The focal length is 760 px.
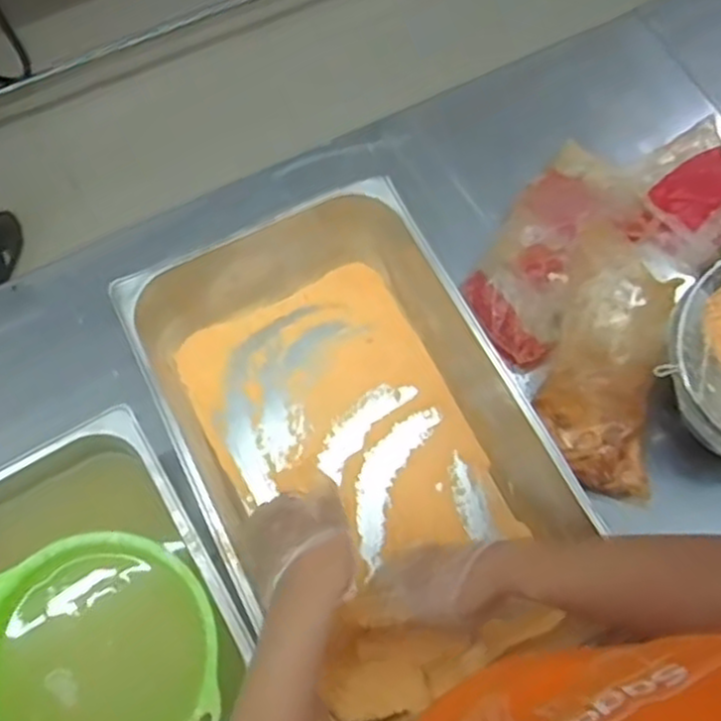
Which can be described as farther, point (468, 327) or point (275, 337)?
point (275, 337)

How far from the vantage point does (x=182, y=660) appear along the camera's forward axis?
68.8 cm

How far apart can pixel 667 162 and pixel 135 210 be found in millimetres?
1807

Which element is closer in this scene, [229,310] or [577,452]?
[577,452]

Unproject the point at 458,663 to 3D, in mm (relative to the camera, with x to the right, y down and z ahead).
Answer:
(96, 298, 755)

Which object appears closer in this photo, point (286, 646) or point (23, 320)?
point (286, 646)

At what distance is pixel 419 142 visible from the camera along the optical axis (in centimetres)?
104.7

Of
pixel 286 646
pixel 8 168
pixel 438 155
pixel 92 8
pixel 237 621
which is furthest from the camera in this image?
pixel 92 8

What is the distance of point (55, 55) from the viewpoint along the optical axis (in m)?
2.31

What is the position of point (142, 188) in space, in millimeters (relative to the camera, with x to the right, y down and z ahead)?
(-703, -553, 2416)

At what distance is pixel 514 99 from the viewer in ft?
3.65

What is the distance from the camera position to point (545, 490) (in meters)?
0.75

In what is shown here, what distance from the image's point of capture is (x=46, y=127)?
2.13 meters

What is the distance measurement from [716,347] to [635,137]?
37.2 cm

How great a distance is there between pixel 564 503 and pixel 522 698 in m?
0.27

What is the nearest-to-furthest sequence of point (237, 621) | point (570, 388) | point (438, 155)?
point (237, 621)
point (570, 388)
point (438, 155)

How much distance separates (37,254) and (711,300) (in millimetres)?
1989

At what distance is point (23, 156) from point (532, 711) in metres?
2.15

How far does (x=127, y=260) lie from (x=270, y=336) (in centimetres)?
20.0

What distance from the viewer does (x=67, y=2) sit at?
2.35m

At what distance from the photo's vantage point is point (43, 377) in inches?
35.51

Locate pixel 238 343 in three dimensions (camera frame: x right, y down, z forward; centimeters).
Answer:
(-14.8, -2.0, 91.2)

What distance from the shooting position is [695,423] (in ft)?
2.66
